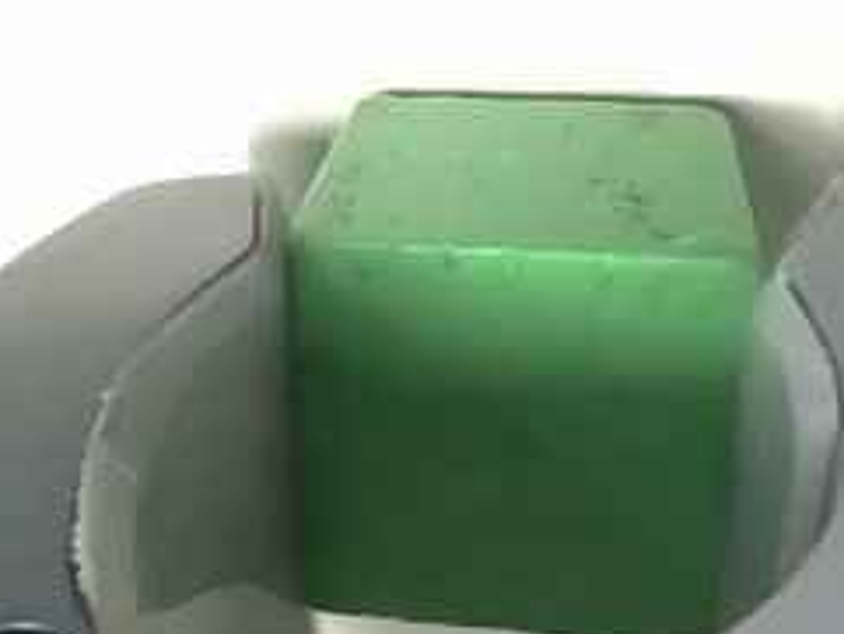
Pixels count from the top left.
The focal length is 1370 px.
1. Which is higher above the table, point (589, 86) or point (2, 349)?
point (2, 349)
